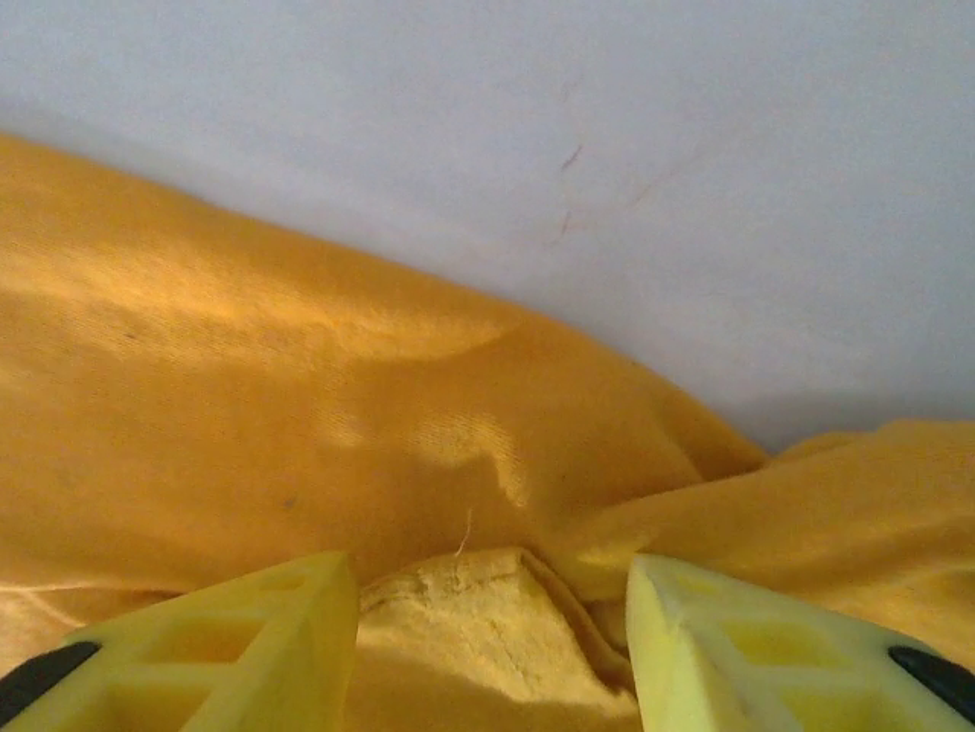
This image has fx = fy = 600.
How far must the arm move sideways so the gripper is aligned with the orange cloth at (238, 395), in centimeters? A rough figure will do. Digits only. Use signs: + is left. 5
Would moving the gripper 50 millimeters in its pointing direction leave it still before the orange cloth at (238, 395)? Nope.
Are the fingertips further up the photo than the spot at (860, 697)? Yep.
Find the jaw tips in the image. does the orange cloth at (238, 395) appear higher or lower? Higher.
